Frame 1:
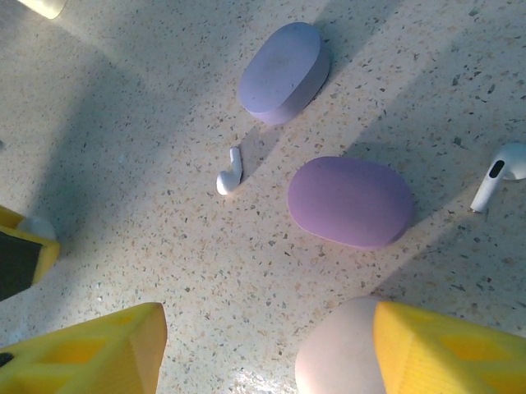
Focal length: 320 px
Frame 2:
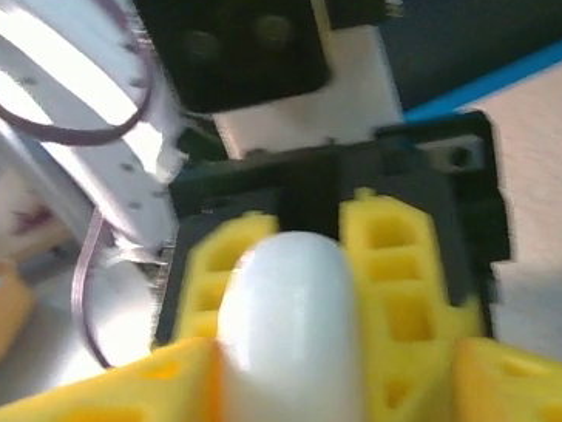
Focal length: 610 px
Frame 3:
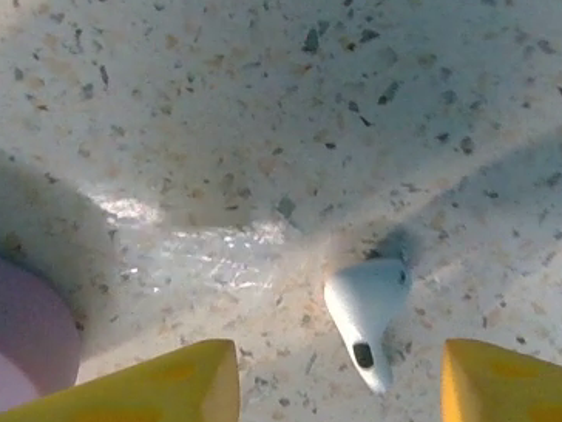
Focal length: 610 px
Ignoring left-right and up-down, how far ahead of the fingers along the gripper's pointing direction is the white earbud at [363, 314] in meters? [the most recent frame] 0.015m
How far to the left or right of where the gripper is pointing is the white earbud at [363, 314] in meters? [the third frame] right by 0.004m
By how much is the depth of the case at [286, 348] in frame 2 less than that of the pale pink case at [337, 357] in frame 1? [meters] 0.055m
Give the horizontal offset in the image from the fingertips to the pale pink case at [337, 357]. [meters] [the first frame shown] right by 0.030m
